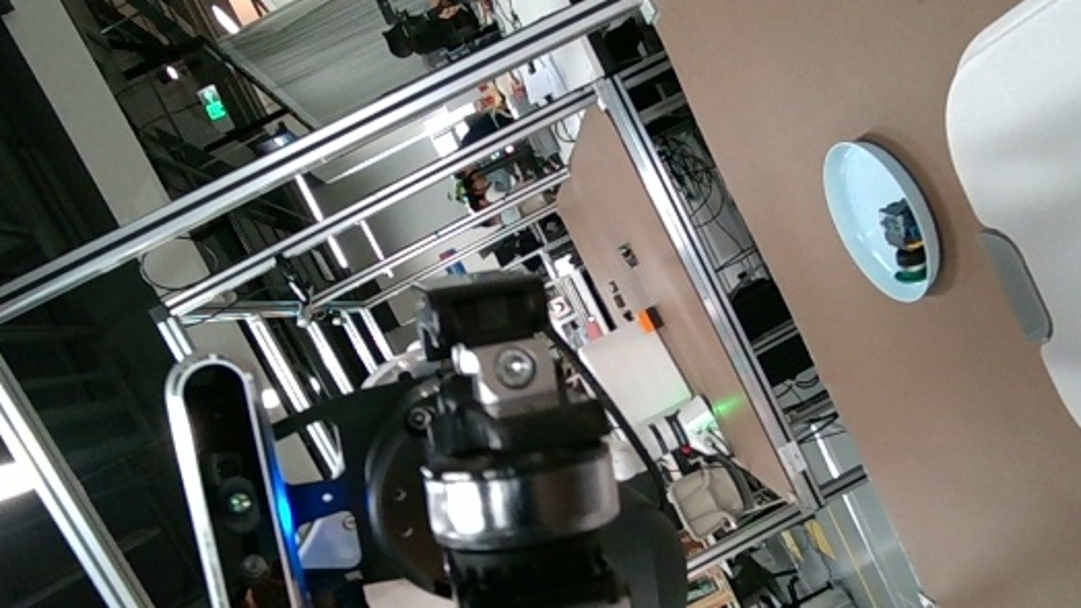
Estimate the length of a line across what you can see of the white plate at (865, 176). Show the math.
True span ≈ 17.4 cm
Edges: (844, 142), (921, 295)
Span in the image = √((921 − 844)² + (295 − 142)²) = 171 px
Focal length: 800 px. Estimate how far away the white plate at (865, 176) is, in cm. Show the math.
Depth = focal length × true span / span in the image = 800 × 17.4 / 171 = 81.4 cm
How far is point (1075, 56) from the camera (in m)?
0.30
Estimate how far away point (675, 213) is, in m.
1.91
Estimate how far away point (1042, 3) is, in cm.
30.2
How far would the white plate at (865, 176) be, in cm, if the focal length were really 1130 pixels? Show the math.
Depth = focal length × true span / span in the image = 1130 × 17.4 / 171 = 115.0 cm
